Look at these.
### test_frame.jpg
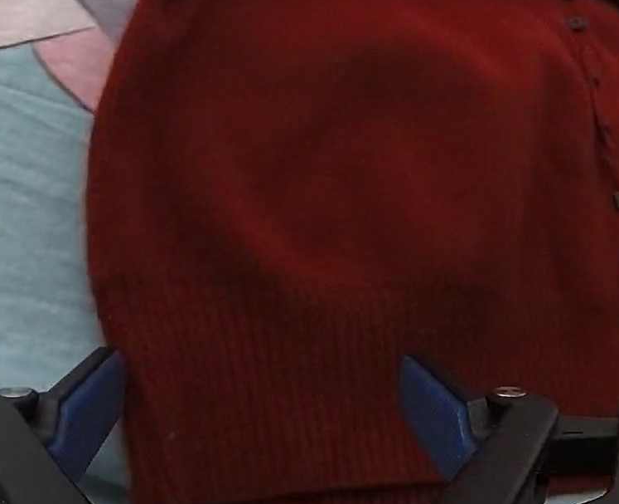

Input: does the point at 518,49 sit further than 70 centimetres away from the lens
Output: no
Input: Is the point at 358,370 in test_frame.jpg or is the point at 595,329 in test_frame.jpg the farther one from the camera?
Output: the point at 595,329 in test_frame.jpg
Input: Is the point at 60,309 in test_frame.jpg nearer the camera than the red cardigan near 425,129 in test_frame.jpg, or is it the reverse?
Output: the point at 60,309 in test_frame.jpg
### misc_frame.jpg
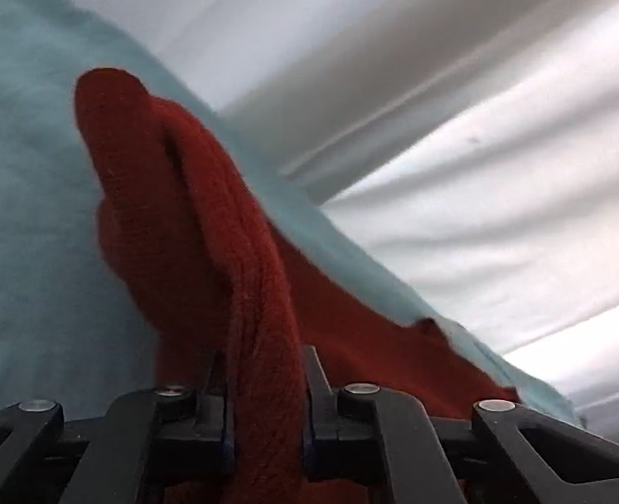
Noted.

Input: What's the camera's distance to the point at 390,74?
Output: about 39.7 centimetres
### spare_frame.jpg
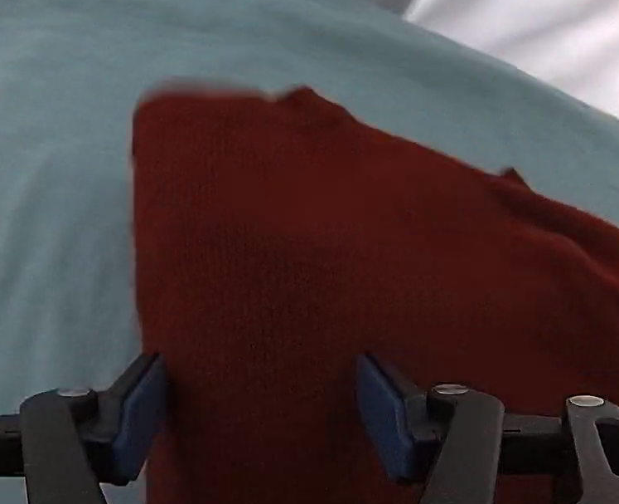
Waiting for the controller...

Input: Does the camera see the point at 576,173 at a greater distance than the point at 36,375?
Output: yes
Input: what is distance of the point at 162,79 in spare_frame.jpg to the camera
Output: about 32.3 centimetres
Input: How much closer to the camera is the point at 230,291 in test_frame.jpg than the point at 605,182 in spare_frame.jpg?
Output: 23.3 centimetres
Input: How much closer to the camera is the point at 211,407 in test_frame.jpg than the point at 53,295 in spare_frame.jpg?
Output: 6.1 centimetres
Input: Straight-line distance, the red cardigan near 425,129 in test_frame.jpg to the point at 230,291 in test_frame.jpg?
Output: about 10.5 centimetres
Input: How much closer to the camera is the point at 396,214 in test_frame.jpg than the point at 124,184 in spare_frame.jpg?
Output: 5.5 centimetres
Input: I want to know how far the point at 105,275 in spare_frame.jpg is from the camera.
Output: about 25.1 centimetres
